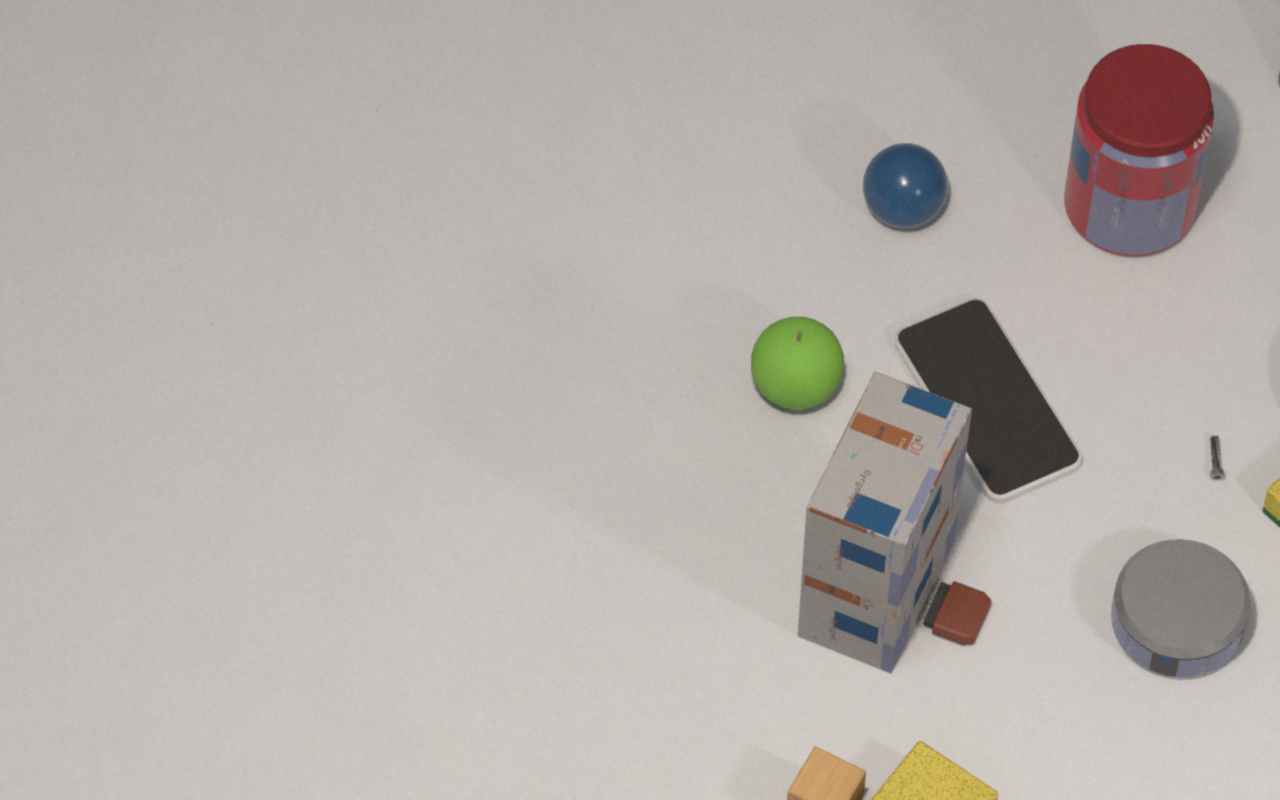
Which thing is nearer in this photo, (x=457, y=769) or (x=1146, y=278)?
(x=457, y=769)

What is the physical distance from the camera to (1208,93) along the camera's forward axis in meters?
2.958

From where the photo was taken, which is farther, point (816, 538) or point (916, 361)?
point (916, 361)

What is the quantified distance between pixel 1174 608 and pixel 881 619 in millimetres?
190

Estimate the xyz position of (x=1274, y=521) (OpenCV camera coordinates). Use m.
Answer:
(0.407, 0.078, 2.942)

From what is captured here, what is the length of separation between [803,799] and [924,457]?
22.3 cm

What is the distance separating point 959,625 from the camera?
9.488 ft

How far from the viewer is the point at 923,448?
2779 millimetres

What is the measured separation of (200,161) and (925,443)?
59.0cm

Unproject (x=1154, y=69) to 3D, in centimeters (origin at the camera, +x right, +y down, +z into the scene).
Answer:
(33.3, -21.4, 296.7)

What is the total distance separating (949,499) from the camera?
284.7 centimetres

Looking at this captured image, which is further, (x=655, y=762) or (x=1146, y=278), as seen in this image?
(x=1146, y=278)

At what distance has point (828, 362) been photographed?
9.677ft

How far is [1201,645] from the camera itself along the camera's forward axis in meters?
2.859

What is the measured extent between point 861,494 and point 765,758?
19.9 cm

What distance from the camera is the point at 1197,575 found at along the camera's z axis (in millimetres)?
2885

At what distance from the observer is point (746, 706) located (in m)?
2.875
